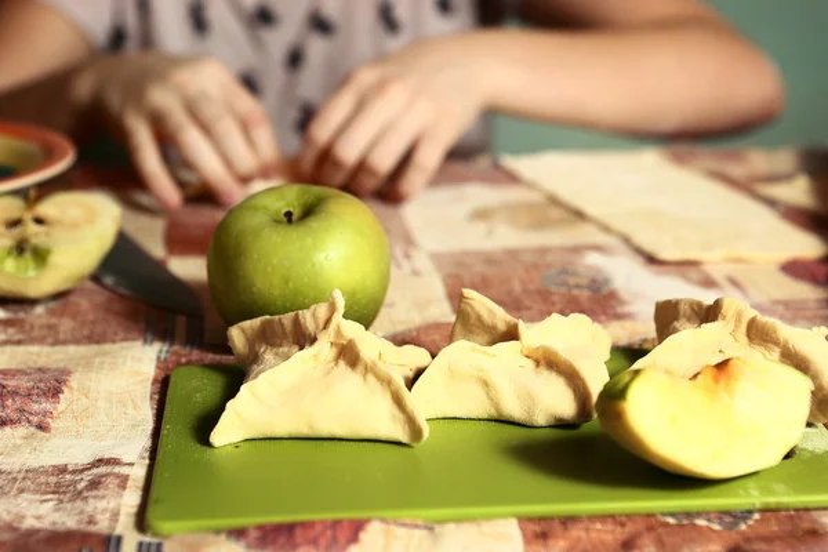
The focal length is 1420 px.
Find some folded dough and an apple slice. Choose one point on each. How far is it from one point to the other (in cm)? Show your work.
Folded dough: at (320, 381), depth ≈ 53.4 cm
Apple slice: at (710, 416), depth ≈ 49.8 cm
Gap in the image plane ≈ 13.9 cm
Depth gap = 53.4 - 49.8 = 3.6 cm
Straight-line distance = √(gap in the image plane² + depth gap²) = √(13.9² + 3.6²) = 14.4 cm
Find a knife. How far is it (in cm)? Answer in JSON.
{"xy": [145, 279], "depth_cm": 67.3}
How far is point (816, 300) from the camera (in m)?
0.672
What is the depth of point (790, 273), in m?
0.708
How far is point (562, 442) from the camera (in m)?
0.532
